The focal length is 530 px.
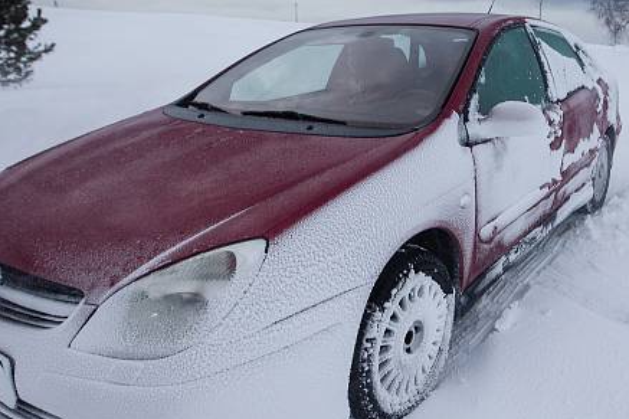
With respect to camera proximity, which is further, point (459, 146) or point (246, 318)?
point (459, 146)

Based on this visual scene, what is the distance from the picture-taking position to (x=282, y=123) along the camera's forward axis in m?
2.33

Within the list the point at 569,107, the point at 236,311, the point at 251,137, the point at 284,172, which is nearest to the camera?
the point at 236,311

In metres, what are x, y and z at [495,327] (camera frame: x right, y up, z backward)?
(0.88, -0.58, -2.51)

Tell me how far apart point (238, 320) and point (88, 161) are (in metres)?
1.14

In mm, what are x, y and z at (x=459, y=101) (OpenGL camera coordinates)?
(609, 454, -2168)

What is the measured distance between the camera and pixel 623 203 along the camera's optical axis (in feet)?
13.1

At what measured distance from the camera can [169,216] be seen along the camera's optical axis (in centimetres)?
168

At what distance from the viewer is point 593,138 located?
3372 millimetres

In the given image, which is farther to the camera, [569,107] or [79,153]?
[569,107]

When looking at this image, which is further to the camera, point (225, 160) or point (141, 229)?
point (225, 160)

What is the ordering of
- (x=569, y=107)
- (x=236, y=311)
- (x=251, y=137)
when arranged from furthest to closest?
(x=569, y=107) → (x=251, y=137) → (x=236, y=311)

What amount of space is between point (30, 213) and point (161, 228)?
21.7 inches

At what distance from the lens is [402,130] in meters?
2.03

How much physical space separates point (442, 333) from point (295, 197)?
91cm

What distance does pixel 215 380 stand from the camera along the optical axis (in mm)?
1450

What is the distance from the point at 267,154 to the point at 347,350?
0.75 m

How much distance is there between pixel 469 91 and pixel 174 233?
1361mm

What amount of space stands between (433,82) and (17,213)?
5.33 ft

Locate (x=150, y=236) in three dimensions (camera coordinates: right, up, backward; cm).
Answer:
(-45, -8, -161)

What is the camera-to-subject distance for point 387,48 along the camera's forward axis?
2822mm

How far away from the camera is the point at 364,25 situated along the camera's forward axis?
3.08 metres

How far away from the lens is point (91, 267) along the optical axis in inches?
62.3
